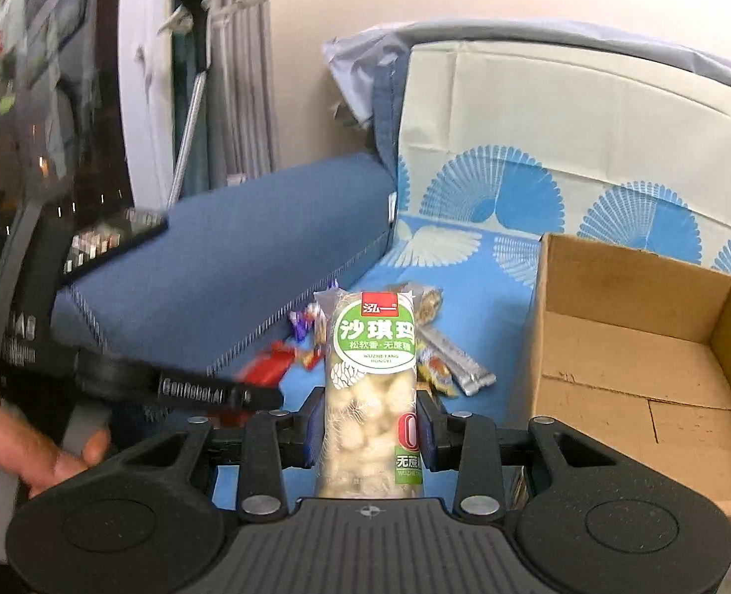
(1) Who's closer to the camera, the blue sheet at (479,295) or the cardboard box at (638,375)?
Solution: the cardboard box
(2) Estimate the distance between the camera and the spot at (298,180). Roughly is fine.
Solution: around 52 cm
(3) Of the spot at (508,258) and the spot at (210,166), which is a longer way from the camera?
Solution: the spot at (210,166)
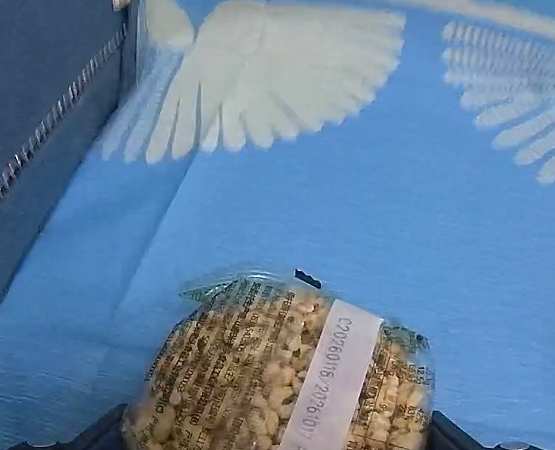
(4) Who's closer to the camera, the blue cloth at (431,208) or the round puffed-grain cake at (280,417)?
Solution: the round puffed-grain cake
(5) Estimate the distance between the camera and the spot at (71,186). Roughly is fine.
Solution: around 27 cm
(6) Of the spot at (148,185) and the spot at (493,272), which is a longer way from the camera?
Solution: the spot at (148,185)
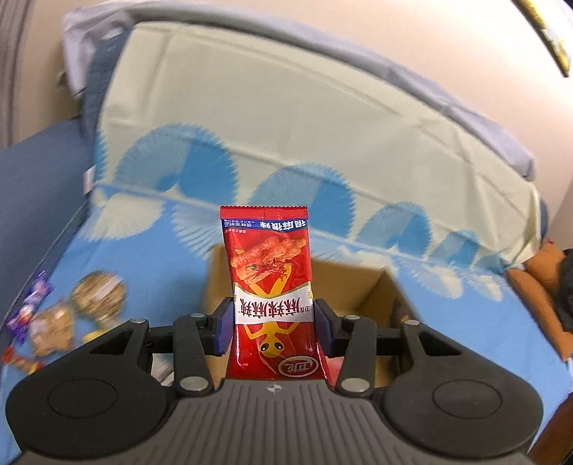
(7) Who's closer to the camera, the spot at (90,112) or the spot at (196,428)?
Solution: the spot at (196,428)
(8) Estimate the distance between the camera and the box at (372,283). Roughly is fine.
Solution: around 43 cm
